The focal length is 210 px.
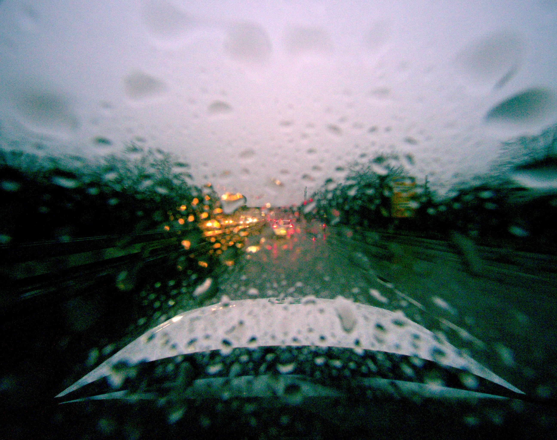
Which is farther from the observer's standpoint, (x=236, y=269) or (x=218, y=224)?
(x=218, y=224)

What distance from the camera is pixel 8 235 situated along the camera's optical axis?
15.2 metres

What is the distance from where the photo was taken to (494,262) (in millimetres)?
7038

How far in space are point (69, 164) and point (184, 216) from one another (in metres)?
22.8

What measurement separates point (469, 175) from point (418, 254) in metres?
8.34

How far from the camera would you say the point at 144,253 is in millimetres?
4557

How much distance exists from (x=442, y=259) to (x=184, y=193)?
46598mm

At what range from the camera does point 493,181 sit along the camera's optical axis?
1688 cm

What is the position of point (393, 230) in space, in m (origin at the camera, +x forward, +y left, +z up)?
(23.66, -12.64, -1.33)

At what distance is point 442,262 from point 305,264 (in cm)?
1940

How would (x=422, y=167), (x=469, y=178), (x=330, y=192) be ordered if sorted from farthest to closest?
1. (x=330, y=192)
2. (x=422, y=167)
3. (x=469, y=178)

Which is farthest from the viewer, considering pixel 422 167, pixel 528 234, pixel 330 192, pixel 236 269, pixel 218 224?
pixel 330 192

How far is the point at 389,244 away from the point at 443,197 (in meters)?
6.51

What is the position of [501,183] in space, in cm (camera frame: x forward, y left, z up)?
(1719, -1804, 289)

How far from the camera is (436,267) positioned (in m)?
20.1

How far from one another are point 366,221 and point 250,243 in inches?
587

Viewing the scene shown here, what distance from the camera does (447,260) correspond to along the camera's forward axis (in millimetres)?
19634

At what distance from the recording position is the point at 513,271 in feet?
19.0

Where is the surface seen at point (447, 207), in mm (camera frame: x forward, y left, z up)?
(20284, -16067, 1058)

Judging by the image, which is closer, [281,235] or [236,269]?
[236,269]

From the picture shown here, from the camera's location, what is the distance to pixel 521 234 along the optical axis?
14081 millimetres

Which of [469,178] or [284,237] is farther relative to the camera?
[469,178]

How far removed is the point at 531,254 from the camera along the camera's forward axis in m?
8.24
